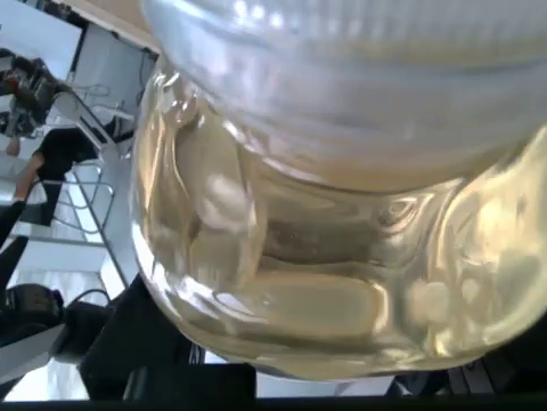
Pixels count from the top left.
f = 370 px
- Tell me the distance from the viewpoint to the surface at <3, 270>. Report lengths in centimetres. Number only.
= 46.0
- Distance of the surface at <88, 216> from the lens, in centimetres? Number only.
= 311.1
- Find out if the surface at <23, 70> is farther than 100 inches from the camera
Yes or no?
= No.
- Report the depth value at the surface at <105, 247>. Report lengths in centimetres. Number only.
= 290.5
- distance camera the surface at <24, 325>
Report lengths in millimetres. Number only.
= 469
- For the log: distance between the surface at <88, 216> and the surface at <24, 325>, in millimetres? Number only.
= 2914
